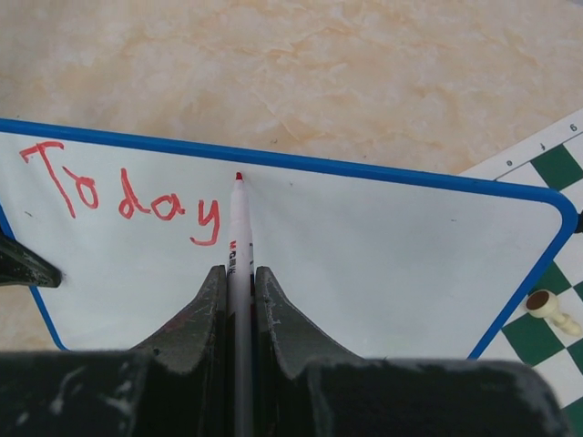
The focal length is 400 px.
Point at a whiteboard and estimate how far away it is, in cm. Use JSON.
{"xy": [407, 254], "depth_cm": 21.0}
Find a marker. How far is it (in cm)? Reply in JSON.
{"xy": [240, 237], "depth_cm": 15.2}
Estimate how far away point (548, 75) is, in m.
0.380
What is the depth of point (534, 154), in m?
0.362
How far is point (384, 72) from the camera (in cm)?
38.8
